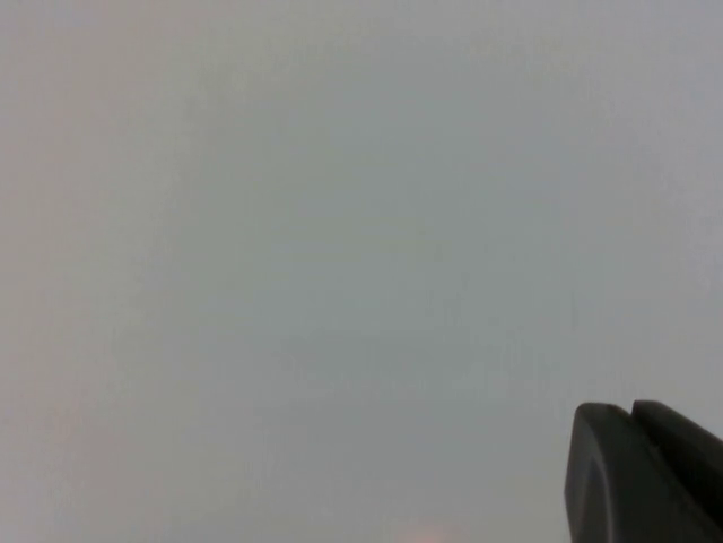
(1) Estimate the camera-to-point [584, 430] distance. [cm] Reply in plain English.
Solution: 10.6 centimeters or so.
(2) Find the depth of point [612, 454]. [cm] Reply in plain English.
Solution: Roughly 9.1 centimeters.
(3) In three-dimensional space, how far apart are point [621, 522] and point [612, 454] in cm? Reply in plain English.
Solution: 1.6 centimeters
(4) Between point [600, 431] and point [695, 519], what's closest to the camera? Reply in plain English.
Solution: Point [695, 519].
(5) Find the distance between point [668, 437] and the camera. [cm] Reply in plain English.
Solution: 9.6 centimeters, roughly.
